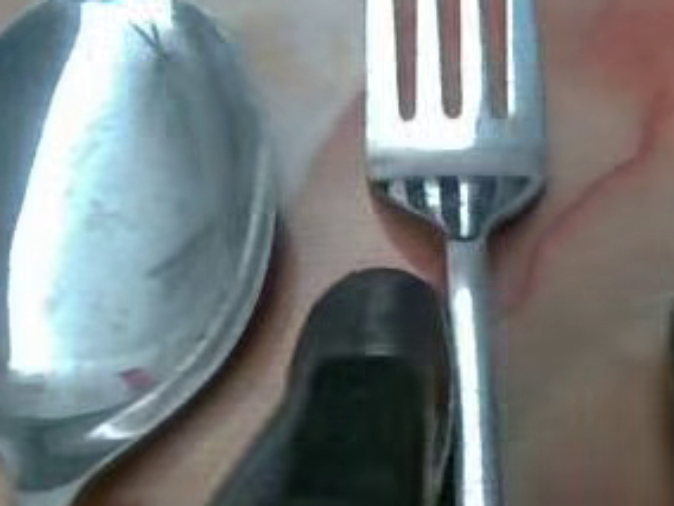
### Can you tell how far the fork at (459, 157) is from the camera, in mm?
121

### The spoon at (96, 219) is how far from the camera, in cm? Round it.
11

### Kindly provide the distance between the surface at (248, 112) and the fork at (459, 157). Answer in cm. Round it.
3

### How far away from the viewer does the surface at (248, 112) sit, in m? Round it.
0.12

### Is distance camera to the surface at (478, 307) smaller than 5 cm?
no

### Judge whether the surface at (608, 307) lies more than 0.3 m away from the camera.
no

